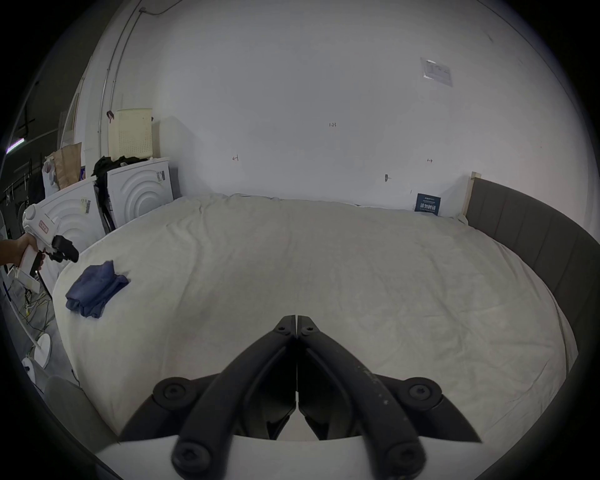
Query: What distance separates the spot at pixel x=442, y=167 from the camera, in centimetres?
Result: Around 79.5 centimetres.
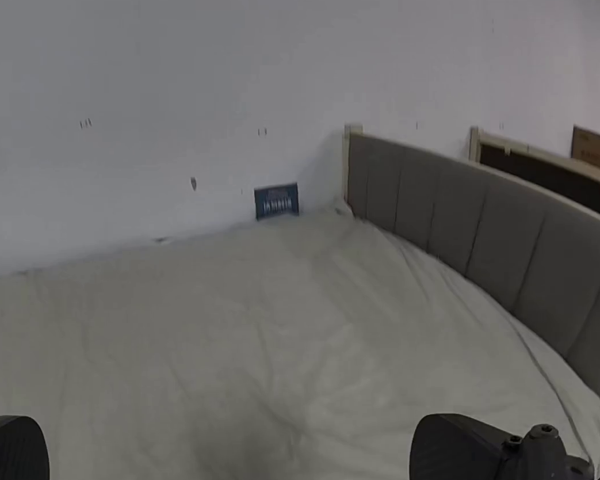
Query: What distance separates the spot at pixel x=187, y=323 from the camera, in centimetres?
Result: Around 66.6 centimetres.
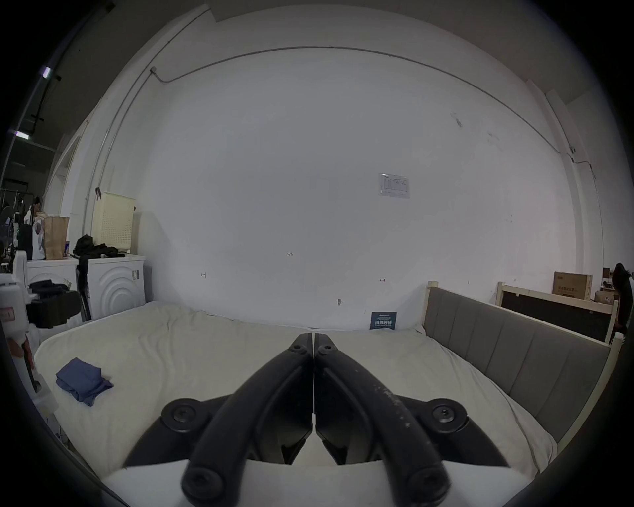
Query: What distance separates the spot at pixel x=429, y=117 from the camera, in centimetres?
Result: Around 112.0 centimetres.
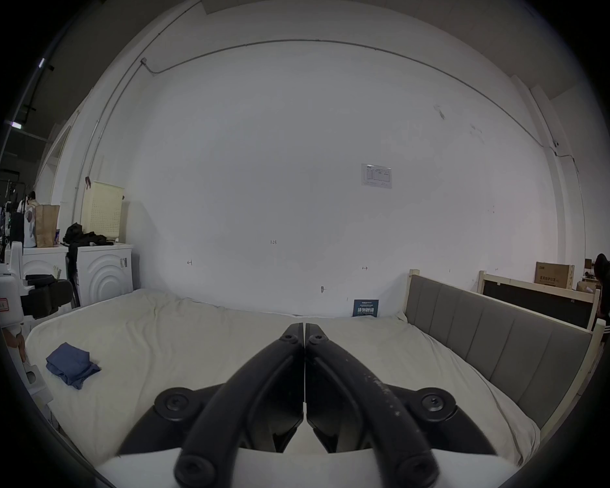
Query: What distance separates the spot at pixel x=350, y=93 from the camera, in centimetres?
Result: Around 115.1 centimetres.
